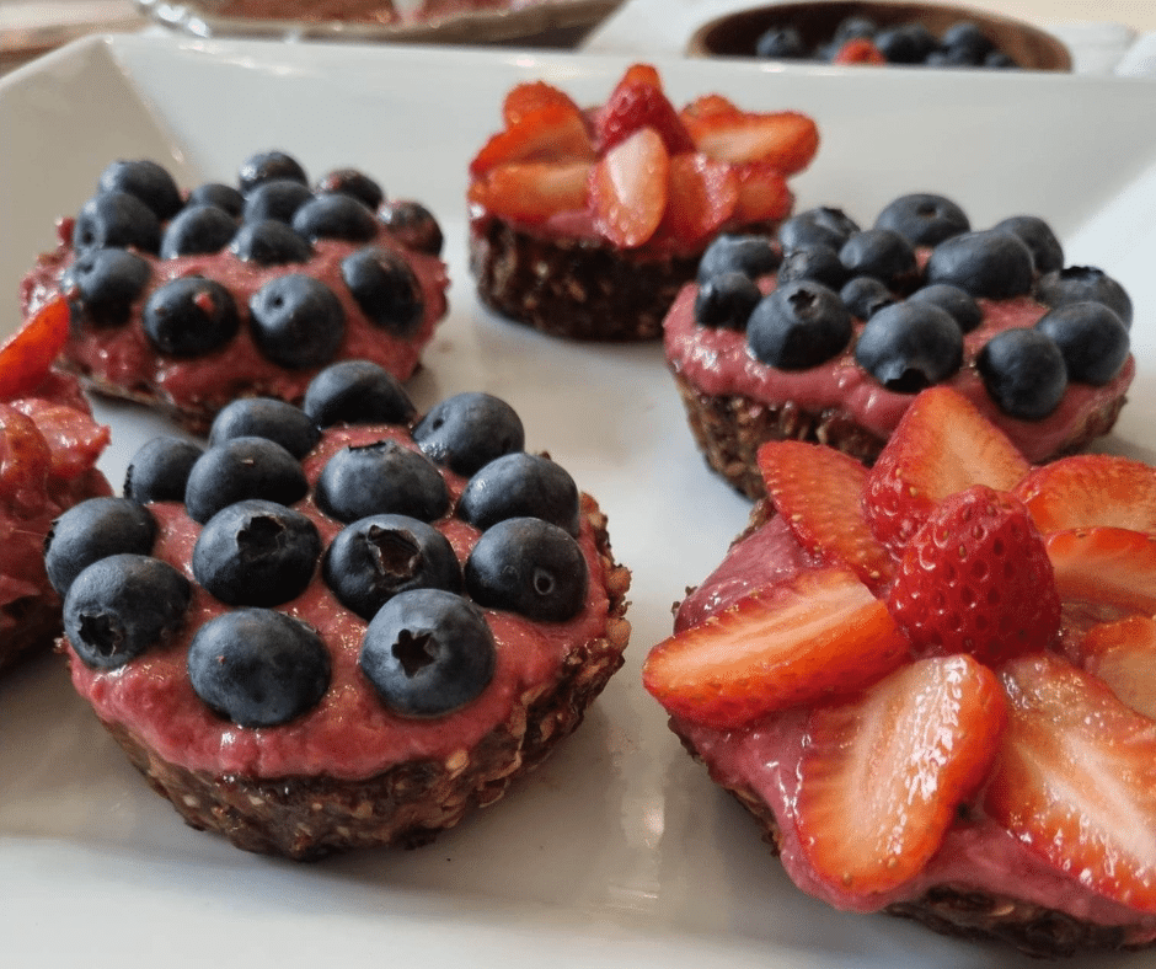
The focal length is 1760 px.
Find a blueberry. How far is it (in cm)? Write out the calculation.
Pixel: (258, 667)
Endpoints: (188, 657), (328, 676)
Size in the image = sqrt((328 - 188)^2 + (676 - 657)^2) = 141 px
Physical size ≈ 1.7 cm
Distance from the camera = focal length * physical size / size in the image = 1760 * 1.7 / 141 = 21.2 cm
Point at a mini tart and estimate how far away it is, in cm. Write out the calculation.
Pixel: (352, 721)
Endpoints: (121, 740), (622, 647)
Size in the image = sqrt((622 - 121)^2 + (740 - 647)^2) = 510 px
Physical size ≈ 6.2 cm
Distance from the camera = focal length * physical size / size in the image = 1760 * 6.2 / 510 = 21.4 cm
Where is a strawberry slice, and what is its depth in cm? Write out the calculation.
Pixel: (777, 652)
Endpoints: (647, 689), (890, 617)
Size in the image = sqrt((890 - 647)^2 + (689 - 617)^2) = 253 px
Physical size ≈ 3.1 cm
Distance from the camera = focal length * physical size / size in the image = 1760 * 3.1 / 253 = 21.6 cm
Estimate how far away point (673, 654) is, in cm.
21.8
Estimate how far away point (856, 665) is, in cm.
20.7
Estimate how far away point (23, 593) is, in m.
0.238
